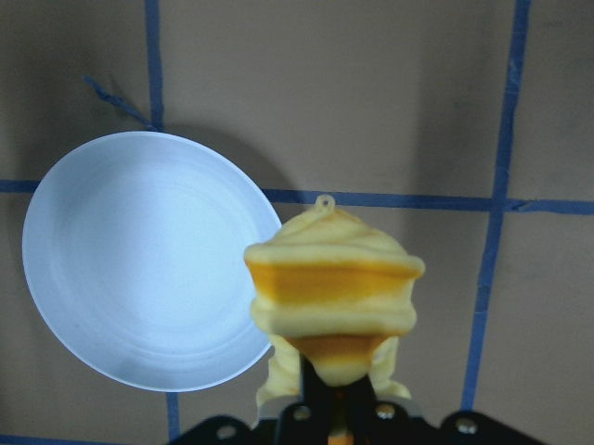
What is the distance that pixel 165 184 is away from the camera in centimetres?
32.0

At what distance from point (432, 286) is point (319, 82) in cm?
17.2

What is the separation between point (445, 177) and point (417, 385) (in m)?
0.17

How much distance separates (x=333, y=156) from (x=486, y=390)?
227 millimetres

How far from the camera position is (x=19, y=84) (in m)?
0.31

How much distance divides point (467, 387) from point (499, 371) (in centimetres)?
2.9

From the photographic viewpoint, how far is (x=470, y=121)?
0.969 feet

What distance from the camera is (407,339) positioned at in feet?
1.12

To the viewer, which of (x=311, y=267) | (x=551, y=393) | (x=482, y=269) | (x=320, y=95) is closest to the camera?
(x=311, y=267)

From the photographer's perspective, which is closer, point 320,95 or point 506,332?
point 320,95

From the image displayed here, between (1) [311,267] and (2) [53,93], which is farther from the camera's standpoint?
(2) [53,93]

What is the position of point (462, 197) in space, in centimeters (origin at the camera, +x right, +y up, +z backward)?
(11.7, 1.8, -30.9)

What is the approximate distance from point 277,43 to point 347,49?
1.88 inches

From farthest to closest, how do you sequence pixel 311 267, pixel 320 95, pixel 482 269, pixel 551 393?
pixel 551 393 > pixel 482 269 > pixel 320 95 > pixel 311 267

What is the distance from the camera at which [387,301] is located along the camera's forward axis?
0.13 m

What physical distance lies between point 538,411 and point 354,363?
1.002 ft

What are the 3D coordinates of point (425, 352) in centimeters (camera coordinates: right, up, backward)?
(10.1, -10.4, -34.4)

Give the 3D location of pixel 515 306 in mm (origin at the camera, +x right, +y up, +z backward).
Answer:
(165, -64, -328)

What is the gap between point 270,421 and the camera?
11.8 centimetres

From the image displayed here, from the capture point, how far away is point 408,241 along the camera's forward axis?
1.051 feet

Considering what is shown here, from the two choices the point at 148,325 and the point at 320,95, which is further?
the point at 148,325

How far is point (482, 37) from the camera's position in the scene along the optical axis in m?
0.28

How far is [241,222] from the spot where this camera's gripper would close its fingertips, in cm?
18.1

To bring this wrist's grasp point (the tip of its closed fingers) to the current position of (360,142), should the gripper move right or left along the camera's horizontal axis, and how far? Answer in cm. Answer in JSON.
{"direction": "right", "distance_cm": 3.2}

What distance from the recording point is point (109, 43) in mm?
299

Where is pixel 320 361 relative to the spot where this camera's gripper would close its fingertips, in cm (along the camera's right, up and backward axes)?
(-0.5, 1.6, 3.1)

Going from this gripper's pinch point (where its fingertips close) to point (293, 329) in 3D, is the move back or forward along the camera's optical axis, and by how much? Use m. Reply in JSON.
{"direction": "back", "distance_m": 0.032}
